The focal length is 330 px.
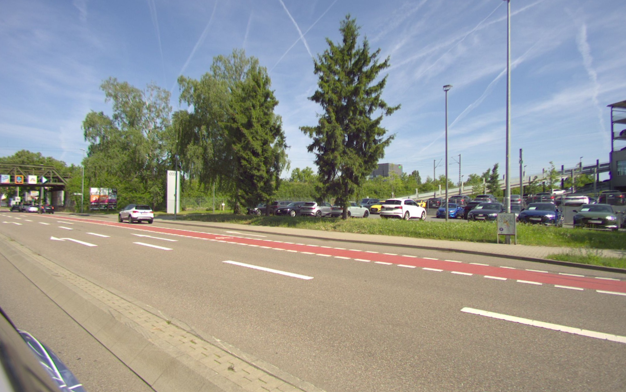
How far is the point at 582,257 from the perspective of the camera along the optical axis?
9.78 metres

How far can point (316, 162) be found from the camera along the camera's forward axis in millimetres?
21416

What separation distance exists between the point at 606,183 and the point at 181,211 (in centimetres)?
8510

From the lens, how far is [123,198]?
58494mm

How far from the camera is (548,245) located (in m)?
12.8

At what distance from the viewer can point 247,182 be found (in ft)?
83.5

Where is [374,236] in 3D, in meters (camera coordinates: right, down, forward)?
(3.18, 2.03, 17.02)

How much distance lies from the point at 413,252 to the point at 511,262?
3102 millimetres

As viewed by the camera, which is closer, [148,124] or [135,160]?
[135,160]

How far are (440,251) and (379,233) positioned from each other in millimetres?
4872

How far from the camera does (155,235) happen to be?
16.8m

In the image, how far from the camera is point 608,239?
12.8 meters

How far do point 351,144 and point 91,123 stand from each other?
123 feet

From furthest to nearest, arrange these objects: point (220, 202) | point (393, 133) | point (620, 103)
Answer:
point (620, 103) → point (220, 202) → point (393, 133)

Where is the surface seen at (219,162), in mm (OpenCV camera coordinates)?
(-8178, -2800, 28397)

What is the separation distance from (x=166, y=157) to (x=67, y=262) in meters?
45.4

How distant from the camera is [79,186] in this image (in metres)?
60.0

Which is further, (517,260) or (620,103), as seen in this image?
(620,103)

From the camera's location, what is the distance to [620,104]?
222 feet

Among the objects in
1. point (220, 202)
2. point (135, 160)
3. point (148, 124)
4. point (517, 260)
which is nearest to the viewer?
point (517, 260)

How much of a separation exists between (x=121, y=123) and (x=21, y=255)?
46719 mm

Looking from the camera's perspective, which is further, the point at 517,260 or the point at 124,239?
the point at 124,239

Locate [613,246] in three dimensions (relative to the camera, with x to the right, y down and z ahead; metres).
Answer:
(10.92, 1.80, 12.08)
